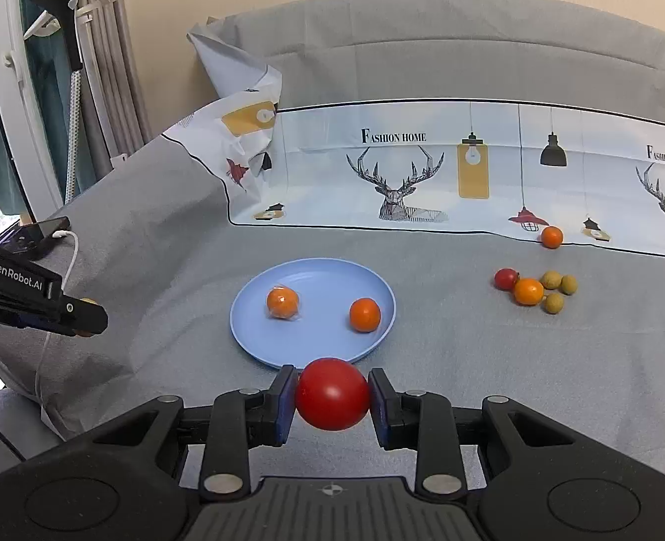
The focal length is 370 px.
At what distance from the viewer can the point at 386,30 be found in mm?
612

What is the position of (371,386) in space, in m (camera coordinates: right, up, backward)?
(0.013, -0.040, -0.124)

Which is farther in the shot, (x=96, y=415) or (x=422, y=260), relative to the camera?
(x=422, y=260)

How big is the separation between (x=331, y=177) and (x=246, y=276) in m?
0.32

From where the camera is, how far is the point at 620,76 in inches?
19.73

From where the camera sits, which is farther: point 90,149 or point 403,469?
point 90,149

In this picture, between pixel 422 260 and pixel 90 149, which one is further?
pixel 90 149

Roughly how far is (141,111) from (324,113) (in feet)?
2.22

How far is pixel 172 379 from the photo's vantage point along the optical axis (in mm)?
375

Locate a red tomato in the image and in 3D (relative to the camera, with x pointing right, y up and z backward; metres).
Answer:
(332, 394), at (0.000, -0.041, -0.120)

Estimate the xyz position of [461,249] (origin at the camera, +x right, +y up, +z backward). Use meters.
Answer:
(0.197, 0.033, -0.546)

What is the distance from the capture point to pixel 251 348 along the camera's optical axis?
0.40m

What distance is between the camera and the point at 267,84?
0.66 m

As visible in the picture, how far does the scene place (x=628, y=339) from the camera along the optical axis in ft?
1.15

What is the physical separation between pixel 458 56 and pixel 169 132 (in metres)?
0.56

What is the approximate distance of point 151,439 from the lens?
6.7 cm

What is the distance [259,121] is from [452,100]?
0.38 meters

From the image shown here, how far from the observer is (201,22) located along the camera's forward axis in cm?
81.5
